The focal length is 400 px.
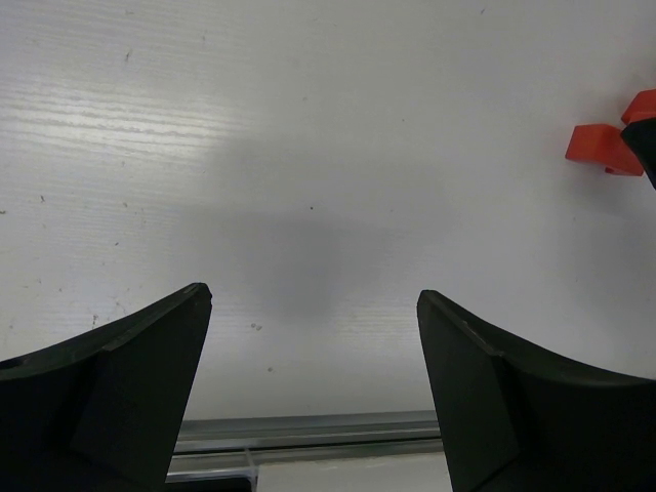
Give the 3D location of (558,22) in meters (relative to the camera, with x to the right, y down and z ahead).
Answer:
(0.188, -0.186, 0.325)

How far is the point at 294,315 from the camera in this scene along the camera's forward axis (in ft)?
1.068

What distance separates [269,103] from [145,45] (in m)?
0.086

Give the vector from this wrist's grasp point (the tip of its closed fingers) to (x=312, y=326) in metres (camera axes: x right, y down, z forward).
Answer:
(-0.007, 0.046, 0.182)

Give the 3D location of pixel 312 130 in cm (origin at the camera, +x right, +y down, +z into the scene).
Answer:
(-1.2, -8.8, 29.7)

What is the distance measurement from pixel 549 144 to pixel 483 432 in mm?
335

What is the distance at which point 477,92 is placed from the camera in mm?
322

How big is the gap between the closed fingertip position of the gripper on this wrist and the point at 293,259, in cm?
16.7

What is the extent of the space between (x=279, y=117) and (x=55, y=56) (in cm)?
14.3

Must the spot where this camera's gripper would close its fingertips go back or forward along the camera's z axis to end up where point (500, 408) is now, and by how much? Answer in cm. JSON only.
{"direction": "back", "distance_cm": 7.2}

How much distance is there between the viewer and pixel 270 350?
12.88 inches

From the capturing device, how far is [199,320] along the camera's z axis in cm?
13.9

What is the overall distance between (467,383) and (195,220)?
0.240 metres

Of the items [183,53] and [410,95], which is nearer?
[183,53]

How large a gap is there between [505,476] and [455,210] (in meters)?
0.283

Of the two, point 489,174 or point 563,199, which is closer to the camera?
point 489,174

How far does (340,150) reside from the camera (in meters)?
0.305

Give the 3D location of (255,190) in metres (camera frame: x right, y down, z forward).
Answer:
(-0.053, -0.044, 0.297)

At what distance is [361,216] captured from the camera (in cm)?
32.1

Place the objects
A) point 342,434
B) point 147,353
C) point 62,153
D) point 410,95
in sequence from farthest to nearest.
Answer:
point 342,434 → point 410,95 → point 62,153 → point 147,353

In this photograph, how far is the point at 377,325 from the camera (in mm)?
346

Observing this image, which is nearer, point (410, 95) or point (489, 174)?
point (410, 95)

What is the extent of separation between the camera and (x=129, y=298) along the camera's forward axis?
291mm

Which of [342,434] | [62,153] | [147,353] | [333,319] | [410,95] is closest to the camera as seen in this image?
[147,353]

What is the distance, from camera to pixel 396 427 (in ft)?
1.232

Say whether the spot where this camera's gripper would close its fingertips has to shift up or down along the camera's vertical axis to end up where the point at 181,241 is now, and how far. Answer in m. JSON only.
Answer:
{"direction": "up", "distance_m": 0.023}

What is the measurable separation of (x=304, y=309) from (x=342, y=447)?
142 mm
